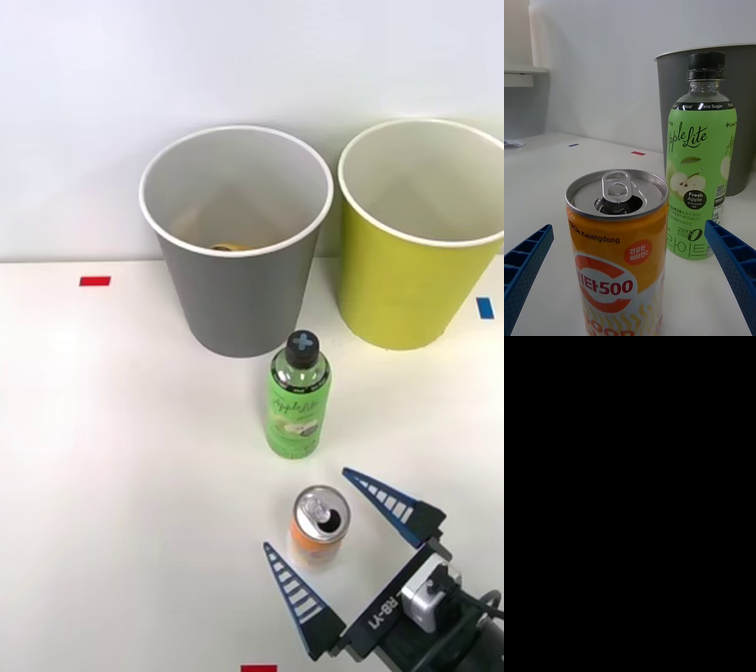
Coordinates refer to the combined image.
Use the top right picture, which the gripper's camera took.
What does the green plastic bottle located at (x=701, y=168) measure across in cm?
5.9
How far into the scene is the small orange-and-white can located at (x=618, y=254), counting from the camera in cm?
8.8
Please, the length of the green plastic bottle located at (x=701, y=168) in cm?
20.4
